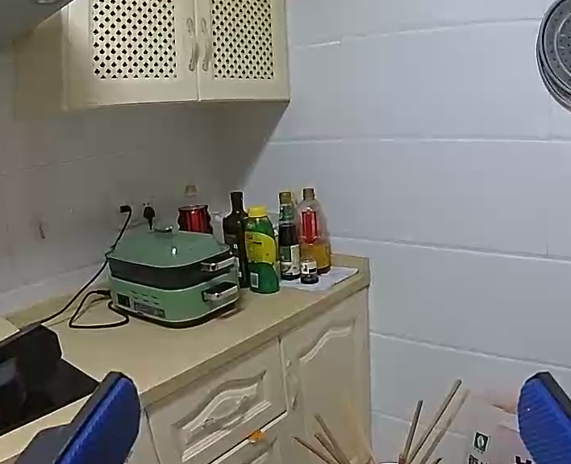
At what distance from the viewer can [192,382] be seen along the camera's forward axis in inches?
37.07

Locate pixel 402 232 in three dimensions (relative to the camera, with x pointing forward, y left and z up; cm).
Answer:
(133.0, -31.9, -0.2)

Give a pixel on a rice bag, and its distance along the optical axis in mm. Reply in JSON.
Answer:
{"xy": [499, 461], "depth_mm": 1084}

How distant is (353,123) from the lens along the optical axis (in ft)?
4.47

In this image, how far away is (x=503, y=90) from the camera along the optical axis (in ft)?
3.51

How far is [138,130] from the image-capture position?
142.1 cm

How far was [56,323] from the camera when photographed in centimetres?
117.5

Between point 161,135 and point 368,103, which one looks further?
point 161,135

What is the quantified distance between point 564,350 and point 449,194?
50.5 cm

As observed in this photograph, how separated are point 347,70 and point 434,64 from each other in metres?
0.26

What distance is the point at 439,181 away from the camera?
1231mm

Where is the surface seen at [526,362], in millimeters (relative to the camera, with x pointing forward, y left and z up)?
(1161, -625, -343)

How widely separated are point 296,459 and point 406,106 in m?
0.98

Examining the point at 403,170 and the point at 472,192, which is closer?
the point at 472,192

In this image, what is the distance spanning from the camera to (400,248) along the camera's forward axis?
1.35 m

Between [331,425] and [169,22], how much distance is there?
3.837 feet

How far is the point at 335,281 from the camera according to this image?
1.37 meters

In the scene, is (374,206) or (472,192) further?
(374,206)
